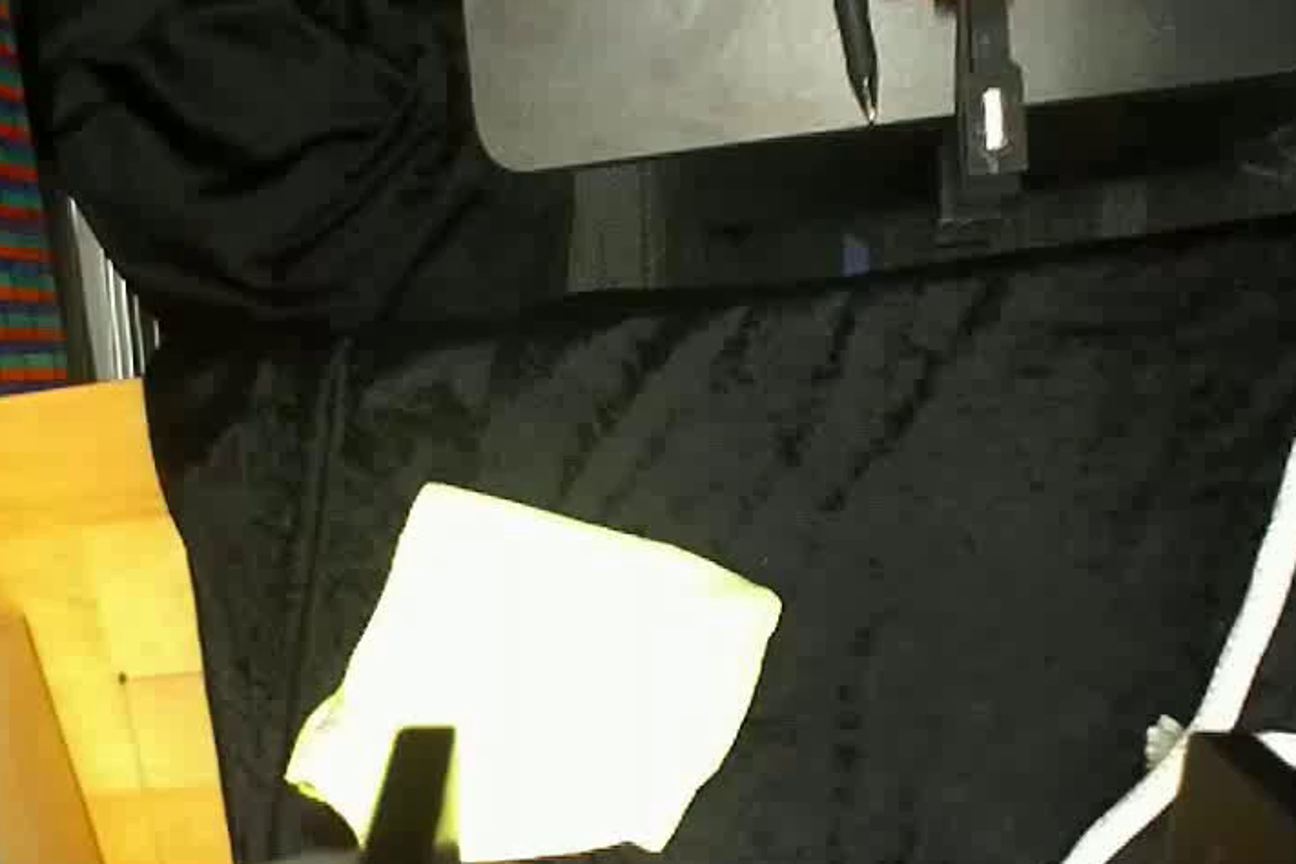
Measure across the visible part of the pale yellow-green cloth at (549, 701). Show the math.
Physical span: about 17.0 cm
Edge pixels: (362, 638), (721, 760)
Span in pixels = sqrt((721 - 362)^2 + (760 - 638)^2) = 379 px
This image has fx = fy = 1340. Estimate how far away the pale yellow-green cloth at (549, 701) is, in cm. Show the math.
Distance = focal length * physical span / span in pixels = 1340 * 17.0 / 379 = 60.1 cm
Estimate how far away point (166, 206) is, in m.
1.50
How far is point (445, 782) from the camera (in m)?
0.14
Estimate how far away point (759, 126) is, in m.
0.49
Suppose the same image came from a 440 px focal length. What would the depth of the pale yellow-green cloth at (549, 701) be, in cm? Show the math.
Distance = focal length * physical span / span in pixels = 440 * 17.0 / 379 = 19.7 cm
